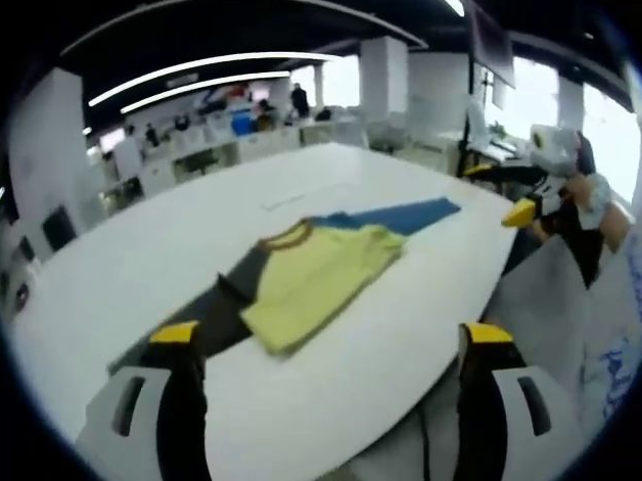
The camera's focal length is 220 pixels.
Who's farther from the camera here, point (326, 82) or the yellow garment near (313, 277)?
point (326, 82)
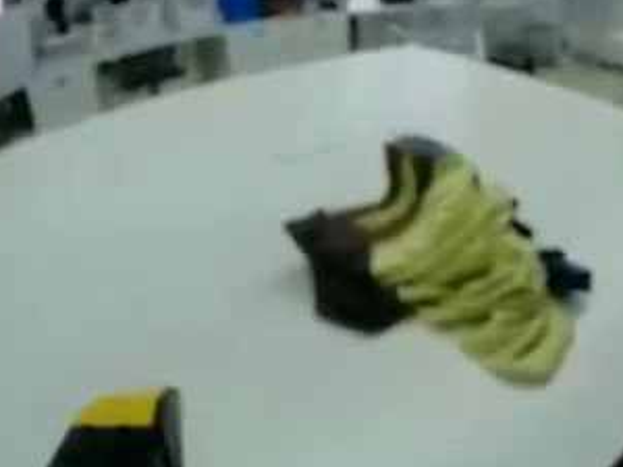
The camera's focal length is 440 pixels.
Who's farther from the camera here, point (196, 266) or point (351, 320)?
point (196, 266)
